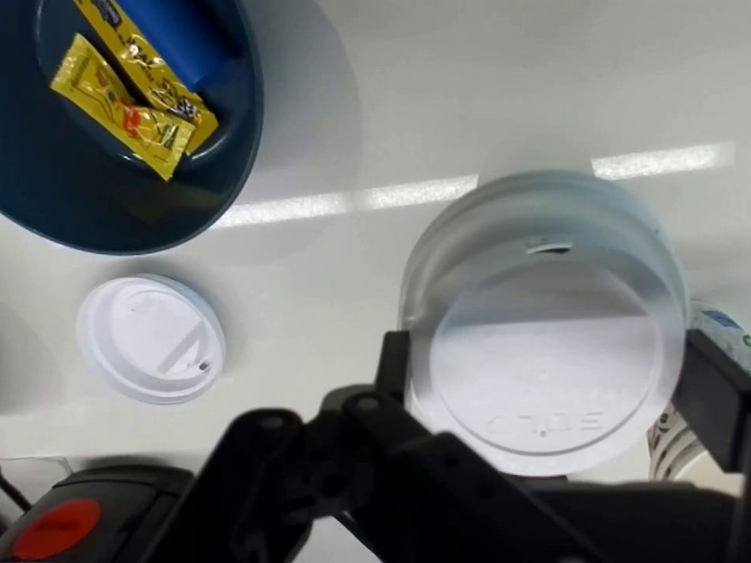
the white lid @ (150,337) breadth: 9.3 cm
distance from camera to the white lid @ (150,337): 38.2 cm
